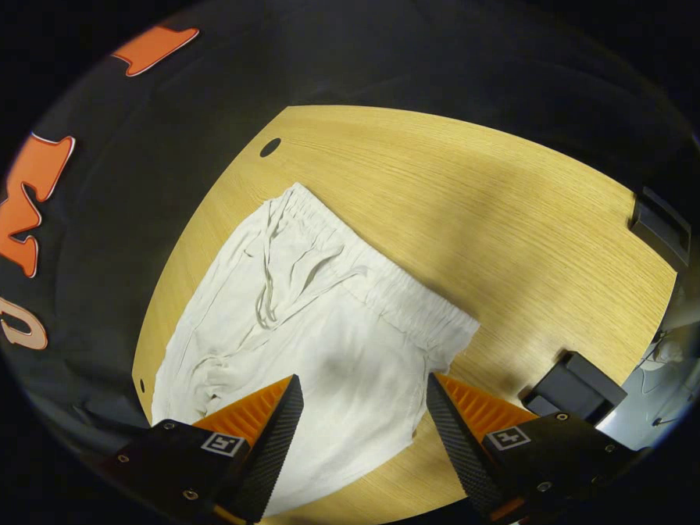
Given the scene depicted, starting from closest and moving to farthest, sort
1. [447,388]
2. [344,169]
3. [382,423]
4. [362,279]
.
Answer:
[447,388] → [382,423] → [362,279] → [344,169]

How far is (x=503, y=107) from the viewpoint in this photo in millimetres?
490

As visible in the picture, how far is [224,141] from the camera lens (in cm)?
42.1

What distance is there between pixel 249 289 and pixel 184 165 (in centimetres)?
35.0

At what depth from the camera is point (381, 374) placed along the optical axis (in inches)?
6.79

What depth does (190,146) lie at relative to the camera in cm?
36.6

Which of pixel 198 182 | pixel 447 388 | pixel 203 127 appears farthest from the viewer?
pixel 198 182

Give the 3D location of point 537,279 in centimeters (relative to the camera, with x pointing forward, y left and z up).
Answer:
(15.2, -14.4, -1.3)

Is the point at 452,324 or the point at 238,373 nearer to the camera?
the point at 452,324

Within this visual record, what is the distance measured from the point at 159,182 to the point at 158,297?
0.31 metres

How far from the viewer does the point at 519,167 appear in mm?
186

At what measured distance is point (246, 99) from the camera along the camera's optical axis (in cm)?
38.0

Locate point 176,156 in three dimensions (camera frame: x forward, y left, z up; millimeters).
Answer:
(357, 335, 237)

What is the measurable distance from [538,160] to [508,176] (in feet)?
0.15

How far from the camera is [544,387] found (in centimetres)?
11.7

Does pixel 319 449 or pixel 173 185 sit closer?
pixel 319 449

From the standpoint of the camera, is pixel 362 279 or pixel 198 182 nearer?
pixel 362 279

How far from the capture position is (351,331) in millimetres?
199

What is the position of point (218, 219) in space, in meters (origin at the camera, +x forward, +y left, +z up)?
(0.410, 0.242, 0.093)

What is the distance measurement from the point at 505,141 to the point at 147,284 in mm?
744

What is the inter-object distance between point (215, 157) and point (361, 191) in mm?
381

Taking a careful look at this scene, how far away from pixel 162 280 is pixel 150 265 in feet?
0.18

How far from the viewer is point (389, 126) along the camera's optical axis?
288mm
